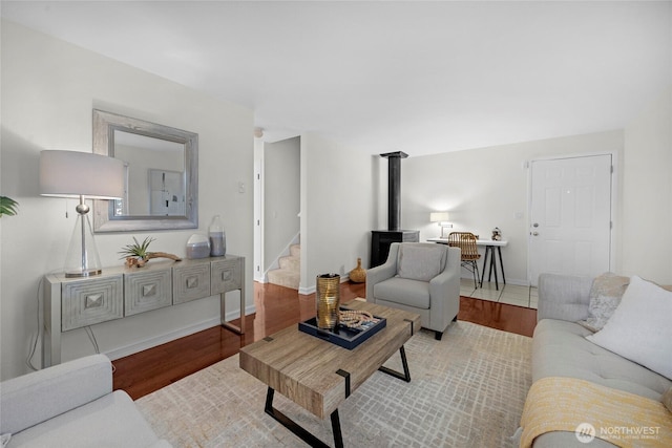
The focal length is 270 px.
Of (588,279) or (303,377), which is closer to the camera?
(303,377)

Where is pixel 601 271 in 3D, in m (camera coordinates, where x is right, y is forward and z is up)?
(3.83, 3.94, -0.68)

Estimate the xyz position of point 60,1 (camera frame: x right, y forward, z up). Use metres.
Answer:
(-1.61, 1.60, 1.30)

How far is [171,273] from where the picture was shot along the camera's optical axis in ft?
6.97

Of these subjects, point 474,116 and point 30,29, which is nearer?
point 30,29

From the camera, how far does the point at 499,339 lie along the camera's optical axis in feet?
8.04

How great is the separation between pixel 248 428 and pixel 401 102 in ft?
10.1

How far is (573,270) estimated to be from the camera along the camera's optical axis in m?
4.11

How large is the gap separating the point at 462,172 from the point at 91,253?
204 inches

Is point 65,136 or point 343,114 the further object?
point 343,114

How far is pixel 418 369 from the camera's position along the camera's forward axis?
1965 mm

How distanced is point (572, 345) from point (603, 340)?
0.15 meters

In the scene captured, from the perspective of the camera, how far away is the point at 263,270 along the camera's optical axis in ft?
15.5

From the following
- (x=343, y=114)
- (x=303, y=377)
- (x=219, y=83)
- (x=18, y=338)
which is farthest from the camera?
(x=343, y=114)

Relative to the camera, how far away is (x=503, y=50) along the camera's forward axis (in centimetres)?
203

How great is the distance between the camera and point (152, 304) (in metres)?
2.01

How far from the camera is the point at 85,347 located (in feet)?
6.68

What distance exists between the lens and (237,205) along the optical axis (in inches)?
120

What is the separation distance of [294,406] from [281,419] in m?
0.13

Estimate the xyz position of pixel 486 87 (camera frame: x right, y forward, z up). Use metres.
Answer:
(1.43, 2.60, 1.30)

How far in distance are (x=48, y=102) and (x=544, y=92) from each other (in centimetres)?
413

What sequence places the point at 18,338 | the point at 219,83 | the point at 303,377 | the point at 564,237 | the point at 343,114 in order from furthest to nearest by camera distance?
the point at 564,237
the point at 343,114
the point at 219,83
the point at 18,338
the point at 303,377

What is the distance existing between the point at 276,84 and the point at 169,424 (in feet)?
8.71
